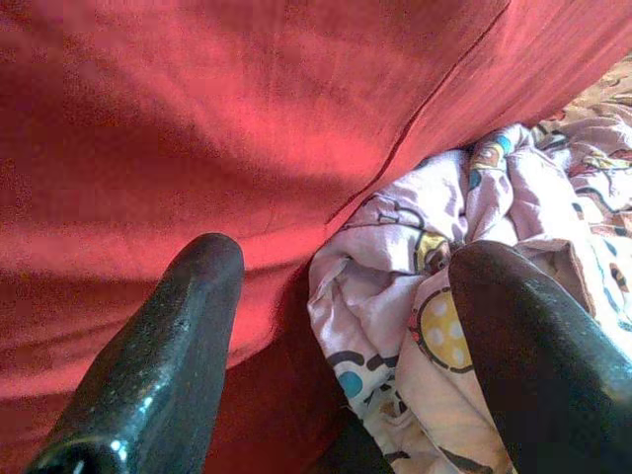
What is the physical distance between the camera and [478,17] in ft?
0.499

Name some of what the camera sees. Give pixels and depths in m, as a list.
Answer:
- quilt [415, 296]: 0.374 m
- red pillow [197, 128]: 0.113 m

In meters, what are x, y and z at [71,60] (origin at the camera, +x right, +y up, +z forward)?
(-0.047, 0.034, 0.077)

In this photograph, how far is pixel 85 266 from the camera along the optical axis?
13.0cm

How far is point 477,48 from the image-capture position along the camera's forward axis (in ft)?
0.590

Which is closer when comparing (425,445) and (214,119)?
(214,119)

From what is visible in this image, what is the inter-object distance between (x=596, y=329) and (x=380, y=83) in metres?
0.121

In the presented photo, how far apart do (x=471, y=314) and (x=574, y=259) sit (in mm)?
280

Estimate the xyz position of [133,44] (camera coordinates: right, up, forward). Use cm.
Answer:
(-3.8, 4.0, 8.2)

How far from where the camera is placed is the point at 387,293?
1.255 feet

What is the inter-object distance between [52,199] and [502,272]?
4.34 inches

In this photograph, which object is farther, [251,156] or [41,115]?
[251,156]

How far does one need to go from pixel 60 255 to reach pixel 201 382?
0.078 metres

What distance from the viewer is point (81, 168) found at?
100 millimetres

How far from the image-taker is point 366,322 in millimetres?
382

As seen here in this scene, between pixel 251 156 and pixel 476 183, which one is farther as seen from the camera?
pixel 476 183

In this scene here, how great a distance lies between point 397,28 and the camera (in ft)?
0.434

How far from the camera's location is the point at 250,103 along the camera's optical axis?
0.120m
